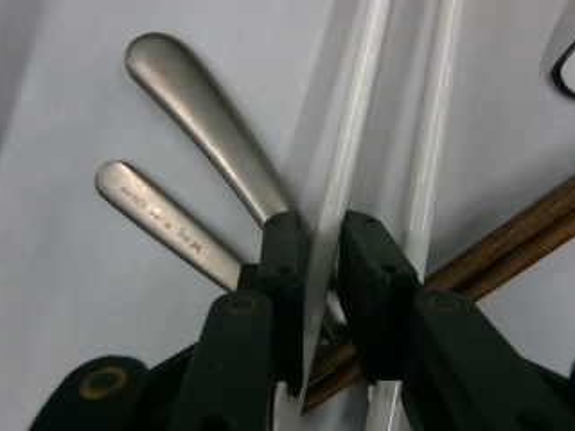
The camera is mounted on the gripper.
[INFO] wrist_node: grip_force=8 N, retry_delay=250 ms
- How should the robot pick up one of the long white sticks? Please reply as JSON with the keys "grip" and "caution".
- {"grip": "close the fingers gently across the stick's narrow width", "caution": "lift slowly so the other items in the pile don't shift"}
- Depth of the spot at (65,228) from the viewer? [m]
- 0.120 meters
- depth from camera for the dark wooden chopstick at (574,202)
[m]
- 0.108 meters
- Can you estimate how far the dark wooden chopstick at (574,202) is from the spot at (150,96)? [m]
- 0.124 meters
- Please report the distance between the lens and the spot at (124,336). [m]
- 0.124 meters
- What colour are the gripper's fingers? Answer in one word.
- Black.
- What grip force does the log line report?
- The log line reports a grip force of 8 N.
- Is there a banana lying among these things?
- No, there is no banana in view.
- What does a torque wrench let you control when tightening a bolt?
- How much torque is applied.
